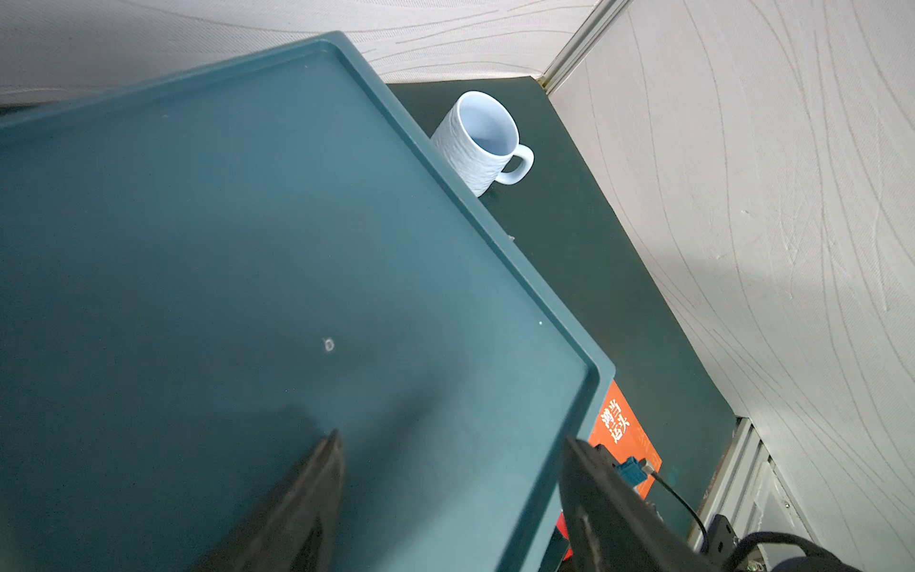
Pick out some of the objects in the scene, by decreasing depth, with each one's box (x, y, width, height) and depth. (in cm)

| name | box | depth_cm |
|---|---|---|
| orange box | [557, 380, 104, 159] | 44.7 |
| light blue mug | [431, 91, 103, 106] | 41.9 |
| teal plastic tray | [0, 33, 614, 539] | 9.9 |

